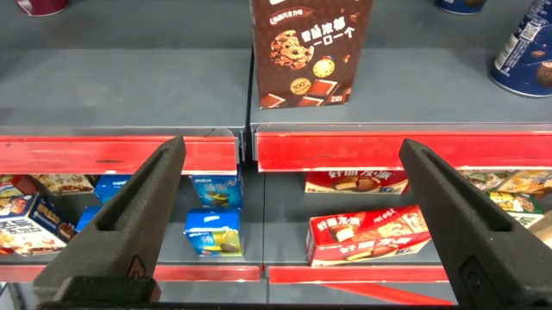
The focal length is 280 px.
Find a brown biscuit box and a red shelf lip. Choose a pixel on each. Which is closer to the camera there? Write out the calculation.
Brown biscuit box: at (309, 31), depth: about 23.1 cm
Red shelf lip: at (90, 154), depth: about 27.8 cm
Compare the depths: 23.1 < 27.8
Closer: brown biscuit box
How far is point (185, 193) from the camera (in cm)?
69.7
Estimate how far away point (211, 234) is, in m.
0.532
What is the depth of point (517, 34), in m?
0.283
